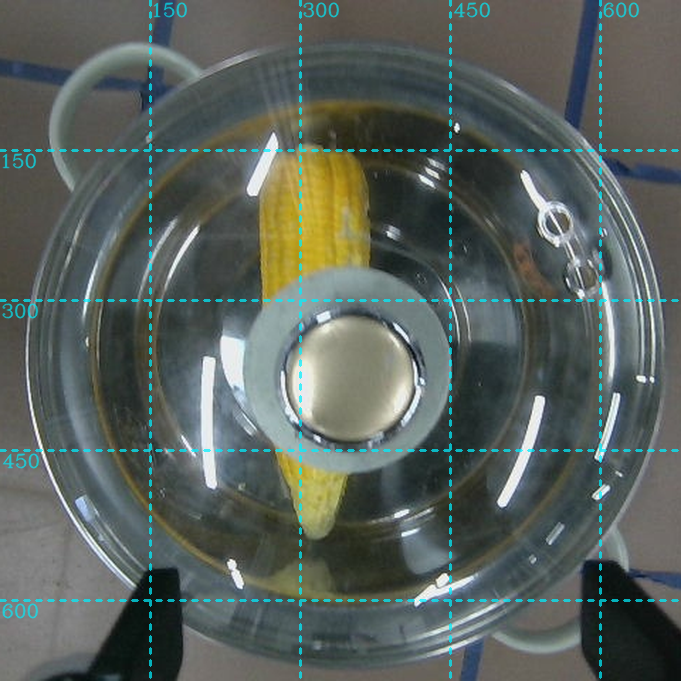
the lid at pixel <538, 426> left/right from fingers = Right: 8.4 centimetres
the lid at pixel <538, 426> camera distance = 30.2 centimetres
